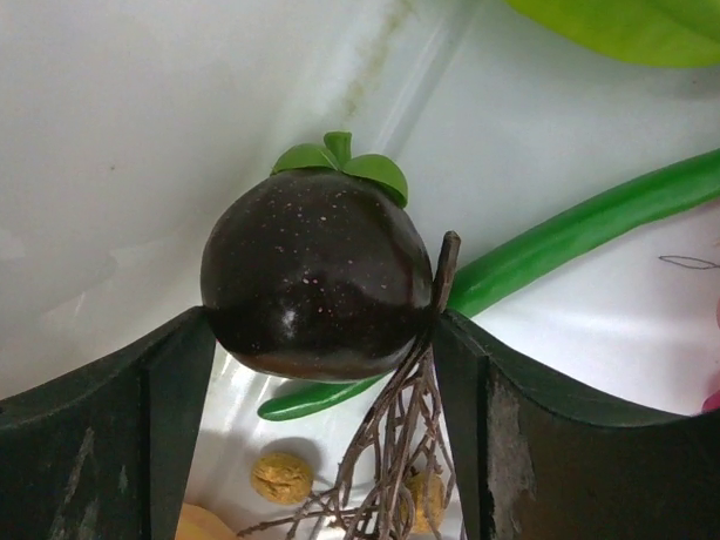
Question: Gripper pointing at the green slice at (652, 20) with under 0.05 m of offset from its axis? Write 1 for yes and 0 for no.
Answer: 0

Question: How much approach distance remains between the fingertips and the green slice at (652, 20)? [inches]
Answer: Estimated 1.5 in.

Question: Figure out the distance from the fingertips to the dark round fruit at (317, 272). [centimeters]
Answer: The gap is 2.7 cm.

